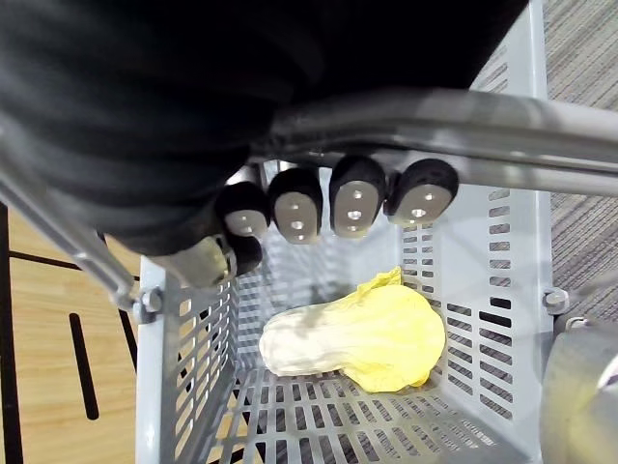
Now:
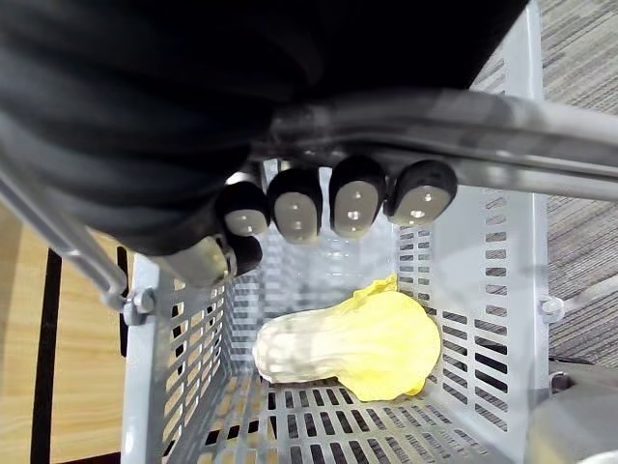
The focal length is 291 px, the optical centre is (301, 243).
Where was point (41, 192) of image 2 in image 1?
on the gripper
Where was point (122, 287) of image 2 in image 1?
on the gripper
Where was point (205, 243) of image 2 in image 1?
on the gripper
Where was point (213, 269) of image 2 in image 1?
on the gripper
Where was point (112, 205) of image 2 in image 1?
on the gripper
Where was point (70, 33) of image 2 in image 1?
on the gripper
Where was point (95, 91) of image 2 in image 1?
on the gripper
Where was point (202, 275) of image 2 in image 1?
on the gripper
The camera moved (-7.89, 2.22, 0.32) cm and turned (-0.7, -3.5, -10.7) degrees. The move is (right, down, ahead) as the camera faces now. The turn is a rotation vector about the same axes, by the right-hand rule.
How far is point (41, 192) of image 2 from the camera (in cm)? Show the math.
Same point in image 1: it moves with the camera, so can't triangulate
Depth by eye ≈ 7.4 cm
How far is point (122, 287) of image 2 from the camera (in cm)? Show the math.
Same point in image 1: it moves with the camera, so can't triangulate
Depth by eye ≈ 11.6 cm
